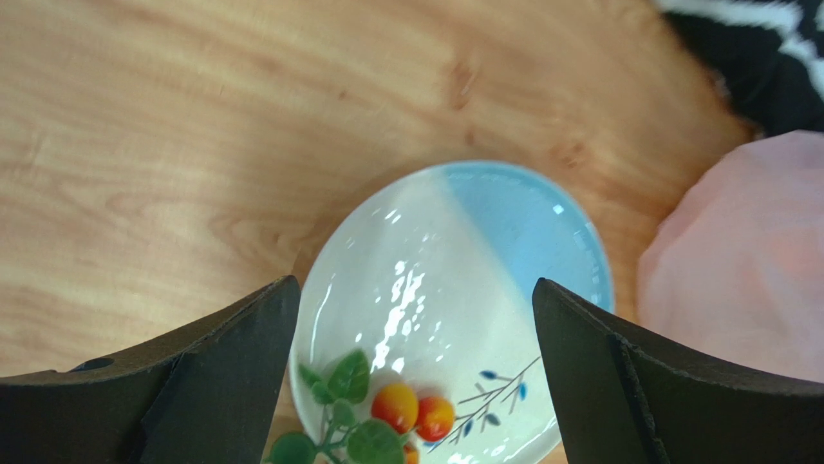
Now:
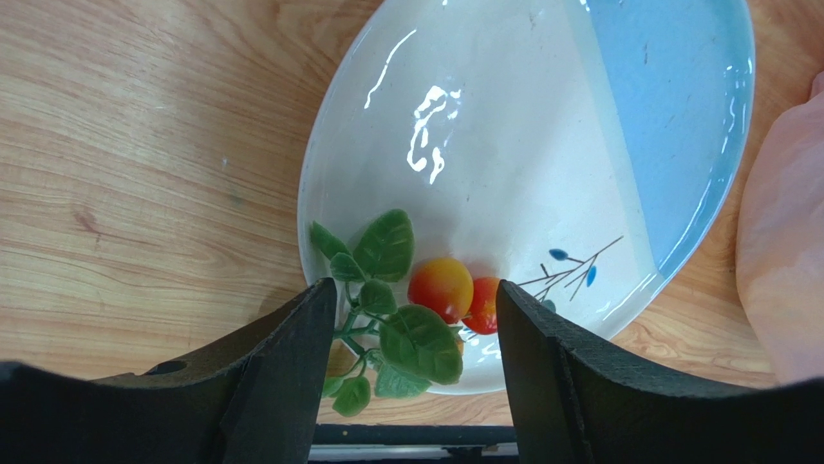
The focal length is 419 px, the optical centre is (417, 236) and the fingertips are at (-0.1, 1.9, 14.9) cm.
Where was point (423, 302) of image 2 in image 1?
[380, 416]
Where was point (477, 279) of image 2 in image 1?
[422, 398]
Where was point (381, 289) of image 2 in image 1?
[349, 408]
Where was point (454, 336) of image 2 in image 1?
[403, 442]
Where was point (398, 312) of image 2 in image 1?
[360, 426]
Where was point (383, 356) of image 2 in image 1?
[351, 460]
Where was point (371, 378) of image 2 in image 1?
out of view
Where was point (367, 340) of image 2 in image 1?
[342, 452]
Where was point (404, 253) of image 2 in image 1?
[365, 381]
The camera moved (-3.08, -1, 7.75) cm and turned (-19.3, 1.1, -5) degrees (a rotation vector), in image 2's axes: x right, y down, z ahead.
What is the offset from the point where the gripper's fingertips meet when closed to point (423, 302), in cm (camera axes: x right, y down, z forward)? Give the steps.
In image 1: (380, 416)
Lens distortion: small
Corrected for the turn = (380, 416) rotated by (19.3, -1.1, 5) degrees = (367, 261)
Disparity in x = 367 − 423 = -56 px
Pixels from centre = 367 − 417 = -50 px
Depth = (focal length × move right − pixels from centre × move ahead) / disparity = (419 × (-3.08) − (-50) × 7.75) / (-56) = (-1290.52 − (-387.5)) / (-56) = -903.02 / (-56) = 16.1 cm
Right of the camera = (x − centre x) × depth / focal length = (423 − 417) × 16.1 / 419 = 0.2 cm
Down from the camera = (y − centre y) × depth / focal length = (302 − 236) × 16.1 / 419 = 2.5 cm
From the fingertips = (right, down, depth) − fingertips = (0.2, 2.5, 16.1) − (-0.1, 1.9, 14.9) = (0.3, 0.6, 1.2) cm
Between the fingers? maybe
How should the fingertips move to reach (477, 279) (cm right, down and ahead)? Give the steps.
In image 1: (422, 398)
Lens distortion: small
Corrected for the turn = (422, 398) rotated by (19.3, -1.1, 5) degrees = (407, 249)
Disparity in x = 407 − 477 = -70 px
Pixels from centre = 407 − 417 = -10 px
Depth = (focal length × move right − pixels from centre × move ahead) / disparity = (419 × (-3.08) − (-10) × 7.75) / (-70) = (-1290.52 − (-77.5)) / (-70) = -1213.02 / (-70) = 17.3 cm
Right of the camera = (x − centre x) × depth / focal length = (477 − 417) × 17.3 / 419 = 2.5 cm
Down from the camera = (y − centre y) × depth / focal length = (279 − 236) × 17.3 / 419 = 1.8 cm
From the fingertips = (right, down, depth) − fingertips = (2.5, 1.8, 17.3) − (-0.1, 1.9, 14.9) = (2.6, -0.1, 2.4) cm
Between the fingers? no
